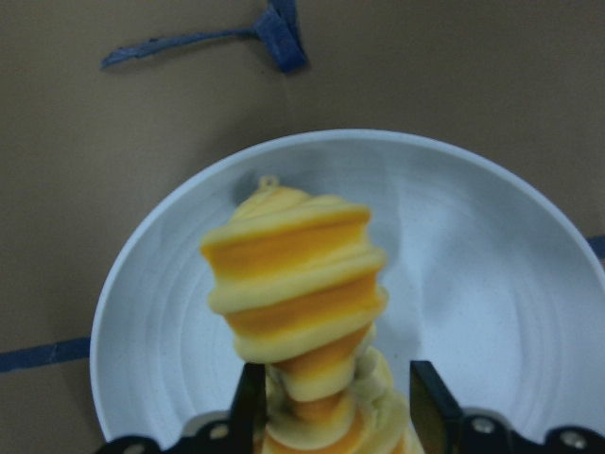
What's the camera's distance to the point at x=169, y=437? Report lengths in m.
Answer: 0.186 metres
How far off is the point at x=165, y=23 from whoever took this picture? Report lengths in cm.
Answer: 16.2 centimetres
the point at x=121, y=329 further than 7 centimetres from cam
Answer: yes
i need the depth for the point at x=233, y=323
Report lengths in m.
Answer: 0.132 metres
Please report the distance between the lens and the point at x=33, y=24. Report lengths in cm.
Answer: 16.5 centimetres
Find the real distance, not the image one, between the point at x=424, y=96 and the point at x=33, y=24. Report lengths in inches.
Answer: 5.9 inches
